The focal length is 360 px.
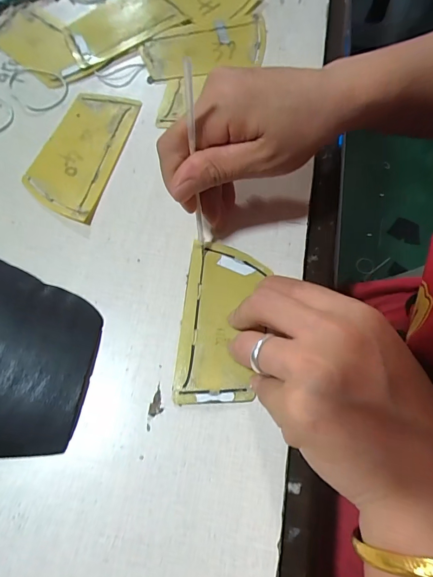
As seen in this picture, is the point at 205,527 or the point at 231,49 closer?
the point at 205,527

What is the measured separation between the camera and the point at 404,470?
15.2 cm

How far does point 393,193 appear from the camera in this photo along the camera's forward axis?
1131 mm

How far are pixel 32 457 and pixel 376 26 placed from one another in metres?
1.570

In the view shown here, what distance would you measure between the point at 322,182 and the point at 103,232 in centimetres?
18.1

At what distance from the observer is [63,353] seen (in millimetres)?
240

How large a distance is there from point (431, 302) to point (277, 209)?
13.3cm

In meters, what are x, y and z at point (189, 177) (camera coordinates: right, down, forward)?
(-0.016, -0.066, 0.213)

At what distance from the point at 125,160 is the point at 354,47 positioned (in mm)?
1382

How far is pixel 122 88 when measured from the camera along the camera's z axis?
0.321 meters

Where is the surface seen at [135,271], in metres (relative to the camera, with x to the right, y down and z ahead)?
(-0.060, -0.012, 0.265)

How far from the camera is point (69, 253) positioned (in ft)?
0.881

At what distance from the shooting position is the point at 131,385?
237 mm

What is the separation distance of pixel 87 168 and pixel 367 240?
3.336 feet

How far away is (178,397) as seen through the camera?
0.233 m

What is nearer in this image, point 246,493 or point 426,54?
point 246,493

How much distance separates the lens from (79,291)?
0.845 ft

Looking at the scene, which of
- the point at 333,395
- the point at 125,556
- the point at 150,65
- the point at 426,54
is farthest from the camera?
the point at 150,65

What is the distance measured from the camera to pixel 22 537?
204mm

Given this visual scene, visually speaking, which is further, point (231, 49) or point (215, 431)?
point (231, 49)

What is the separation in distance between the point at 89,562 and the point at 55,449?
2.53 inches

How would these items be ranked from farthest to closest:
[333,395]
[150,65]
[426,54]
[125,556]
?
1. [150,65]
2. [426,54]
3. [125,556]
4. [333,395]

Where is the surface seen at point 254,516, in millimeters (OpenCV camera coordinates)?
(22, 134, 211)
